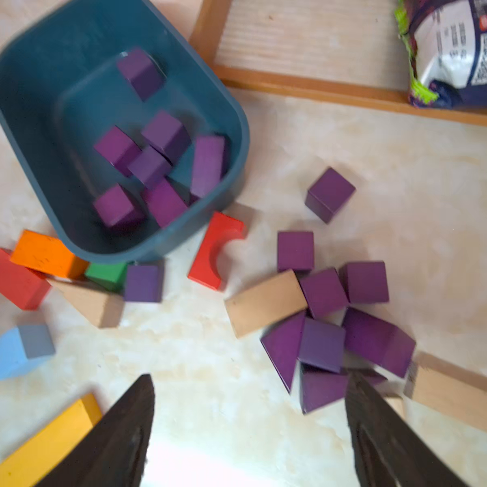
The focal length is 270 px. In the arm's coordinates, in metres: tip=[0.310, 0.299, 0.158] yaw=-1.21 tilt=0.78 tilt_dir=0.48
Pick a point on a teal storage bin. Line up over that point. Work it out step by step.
Teal storage bin: at (59, 92)
Going straight down, the gripper lands at: (266, 355)
Gap right in the image ≈ -0.228 m
Gap up in the image ≈ 0.252 m
Image right, in the arm's axes = (cos(yaw), sin(yaw)) = (cos(-1.21), sin(-1.21)) = (0.353, -0.936)
Image up, in the arm's axes = (-sin(yaw), cos(yaw)) = (0.936, 0.353)
Move = gap right × image right + gap up × image up = -0.228 × (0.353, -0.936) + 0.252 × (0.936, 0.353) = (0.155, 0.302) m
Goal = tip + move = (0.310, 0.299) + (0.155, 0.302) = (0.465, 0.601) m
Distance to move = √(0.155² + 0.302²) = 0.339 m
Lined up before the move (within 0.02 m)? 0.339 ≥ 0.02, so no
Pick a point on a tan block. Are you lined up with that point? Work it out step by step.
Tan block: at (273, 300)
Going straight down, the gripper lands at: (266, 355)
Gap right in the image ≈ 0.009 m
Gap up in the image ≈ 0.040 m
Image right, in the arm's axes = (cos(yaw), sin(yaw)) = (cos(-1.21), sin(-1.21)) = (0.353, -0.936)
Image up, in the arm's axes = (-sin(yaw), cos(yaw)) = (0.936, 0.353)
Move = gap right × image right + gap up × image up = 0.009 × (0.353, -0.936) + 0.040 × (0.936, 0.353) = (0.041, 0.006) m
Goal = tip + move = (0.310, 0.299) + (0.041, 0.006) = (0.351, 0.305) m
Distance to move = √(0.041² + 0.006²) = 0.041 m
Lined up (within 0.02 m)? 0.041 ≥ 0.02, so no
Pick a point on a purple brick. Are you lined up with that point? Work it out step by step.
Purple brick: at (330, 191)
Going straight down, the gripper lands at: (266, 355)
Gap right in the image ≈ 0.057 m
Gap up in the image ≈ 0.124 m
Image right, in the arm's axes = (cos(yaw), sin(yaw)) = (cos(-1.21), sin(-1.21)) = (0.353, -0.936)
Image up, in the arm's axes = (-sin(yaw), cos(yaw)) = (0.936, 0.353)
Move = gap right × image right + gap up × image up = 0.057 × (0.353, -0.936) + 0.124 × (0.936, 0.353) = (0.136, -0.010) m
Goal = tip + move = (0.310, 0.299) + (0.136, -0.010) = (0.446, 0.289) m
Distance to move = √(0.136² + (-0.010)²) = 0.136 m
Lined up (within 0.02 m)? 0.136 ≥ 0.02, so no
